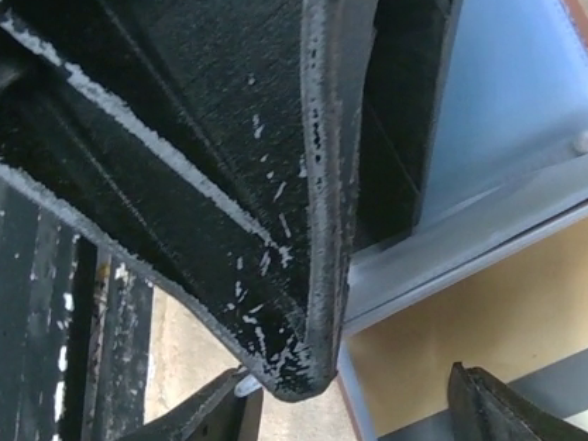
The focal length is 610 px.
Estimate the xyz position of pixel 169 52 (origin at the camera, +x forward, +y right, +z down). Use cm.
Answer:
(8.6, -1.6, -2.3)

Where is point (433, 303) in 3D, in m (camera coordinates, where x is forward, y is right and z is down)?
(0.165, 0.039, 0.023)

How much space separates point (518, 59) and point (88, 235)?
11.9 cm

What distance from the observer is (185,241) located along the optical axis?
102mm

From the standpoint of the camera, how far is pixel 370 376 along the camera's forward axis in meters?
0.170

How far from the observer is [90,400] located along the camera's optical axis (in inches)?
8.74

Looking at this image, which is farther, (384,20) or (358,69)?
(384,20)

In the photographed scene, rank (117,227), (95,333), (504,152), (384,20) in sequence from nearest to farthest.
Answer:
(117,227)
(384,20)
(504,152)
(95,333)

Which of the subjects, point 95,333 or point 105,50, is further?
point 95,333

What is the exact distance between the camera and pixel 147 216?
10.2cm

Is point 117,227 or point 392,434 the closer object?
point 117,227

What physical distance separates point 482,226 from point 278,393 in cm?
6.6

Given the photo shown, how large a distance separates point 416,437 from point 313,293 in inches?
3.33

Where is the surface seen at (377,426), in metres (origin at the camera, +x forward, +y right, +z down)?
(0.167, 0.023, 0.057)

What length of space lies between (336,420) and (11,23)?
13.4 centimetres

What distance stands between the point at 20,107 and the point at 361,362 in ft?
0.370

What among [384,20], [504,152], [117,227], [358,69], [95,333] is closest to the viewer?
[358,69]

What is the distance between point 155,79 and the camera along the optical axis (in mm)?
87

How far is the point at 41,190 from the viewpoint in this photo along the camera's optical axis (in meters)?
0.095

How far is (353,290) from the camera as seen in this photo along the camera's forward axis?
0.144m

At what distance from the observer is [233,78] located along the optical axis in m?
0.084

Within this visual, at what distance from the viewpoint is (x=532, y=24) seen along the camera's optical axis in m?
0.160

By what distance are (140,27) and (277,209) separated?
3.1 cm
